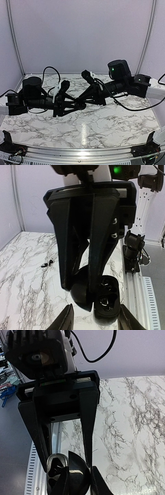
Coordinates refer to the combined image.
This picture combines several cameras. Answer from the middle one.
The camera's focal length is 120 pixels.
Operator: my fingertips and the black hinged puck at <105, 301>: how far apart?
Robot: About 1.5 cm.
